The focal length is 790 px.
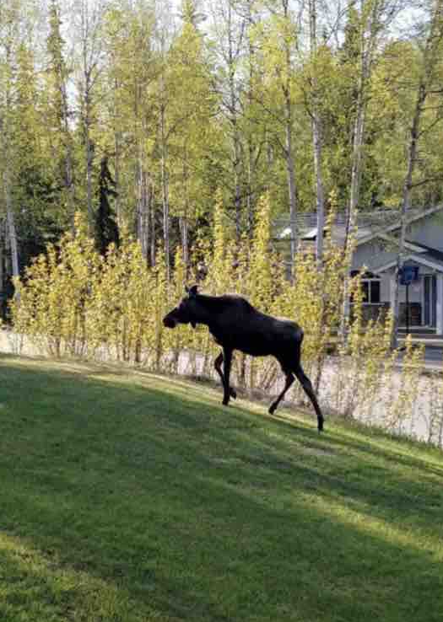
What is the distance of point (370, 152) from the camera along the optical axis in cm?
3186

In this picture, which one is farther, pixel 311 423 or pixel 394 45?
pixel 394 45

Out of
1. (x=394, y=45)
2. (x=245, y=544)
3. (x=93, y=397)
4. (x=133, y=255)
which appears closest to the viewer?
(x=245, y=544)

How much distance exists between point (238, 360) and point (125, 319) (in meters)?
2.66

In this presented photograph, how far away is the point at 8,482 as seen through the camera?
6.33 meters

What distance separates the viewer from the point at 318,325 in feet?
40.3

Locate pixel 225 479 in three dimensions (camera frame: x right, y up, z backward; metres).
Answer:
(0.04, -1.63, -7.60)

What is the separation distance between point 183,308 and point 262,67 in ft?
42.1

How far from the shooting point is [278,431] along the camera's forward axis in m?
9.62

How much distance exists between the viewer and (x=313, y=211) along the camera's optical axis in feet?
135

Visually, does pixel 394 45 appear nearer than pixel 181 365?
No

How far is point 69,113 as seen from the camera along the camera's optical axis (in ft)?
111

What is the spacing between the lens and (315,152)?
67.2ft

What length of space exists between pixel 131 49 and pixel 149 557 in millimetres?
26138

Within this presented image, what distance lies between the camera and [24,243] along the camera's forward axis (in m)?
36.8

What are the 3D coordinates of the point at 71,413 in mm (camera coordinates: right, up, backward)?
(-1691, -1155, -8843)

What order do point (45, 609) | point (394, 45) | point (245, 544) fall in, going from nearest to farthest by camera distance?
point (45, 609), point (245, 544), point (394, 45)

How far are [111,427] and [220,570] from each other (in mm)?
3340

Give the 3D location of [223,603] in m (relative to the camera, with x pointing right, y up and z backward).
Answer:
(0.01, -1.88, -5.04)

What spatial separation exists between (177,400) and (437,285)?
24537 mm

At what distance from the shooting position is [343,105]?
23.6m

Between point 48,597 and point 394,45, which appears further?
point 394,45

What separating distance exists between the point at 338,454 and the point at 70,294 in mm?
7494
